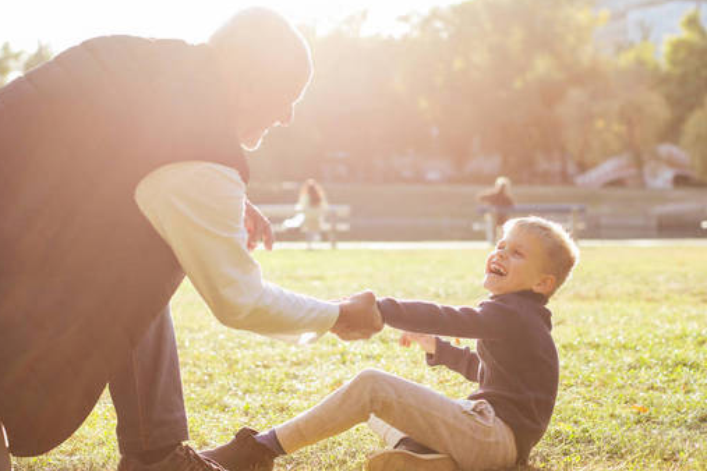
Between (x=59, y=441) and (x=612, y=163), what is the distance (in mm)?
57030

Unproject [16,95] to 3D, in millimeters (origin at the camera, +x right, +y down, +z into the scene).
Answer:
(-1041, -432, 2925)

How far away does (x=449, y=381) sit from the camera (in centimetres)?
560

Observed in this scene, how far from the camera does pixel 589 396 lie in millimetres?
5087

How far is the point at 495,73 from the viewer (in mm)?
50005

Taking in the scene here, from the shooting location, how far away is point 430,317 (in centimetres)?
334

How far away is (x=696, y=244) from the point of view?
24.4 m

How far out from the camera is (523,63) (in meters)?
49.8

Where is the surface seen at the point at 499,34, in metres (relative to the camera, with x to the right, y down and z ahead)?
(7.77, -10.69, 50.57)

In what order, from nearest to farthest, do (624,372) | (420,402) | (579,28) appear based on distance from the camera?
(420,402) < (624,372) < (579,28)

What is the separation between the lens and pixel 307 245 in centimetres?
2367

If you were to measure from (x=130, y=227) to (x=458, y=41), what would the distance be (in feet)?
165

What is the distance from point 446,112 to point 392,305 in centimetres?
4879

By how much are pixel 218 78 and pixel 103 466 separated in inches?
72.0

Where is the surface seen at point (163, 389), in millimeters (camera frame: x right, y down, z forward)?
(-690, 561, 3422)

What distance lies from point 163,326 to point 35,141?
2.85 ft

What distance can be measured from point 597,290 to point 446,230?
2594 centimetres

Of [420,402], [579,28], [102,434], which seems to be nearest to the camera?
[420,402]

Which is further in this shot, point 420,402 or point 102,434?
point 102,434

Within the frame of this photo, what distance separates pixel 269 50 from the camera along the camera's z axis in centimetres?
298

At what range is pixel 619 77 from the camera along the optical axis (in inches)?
1880

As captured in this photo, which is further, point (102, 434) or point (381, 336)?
point (381, 336)

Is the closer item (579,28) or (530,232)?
(530,232)
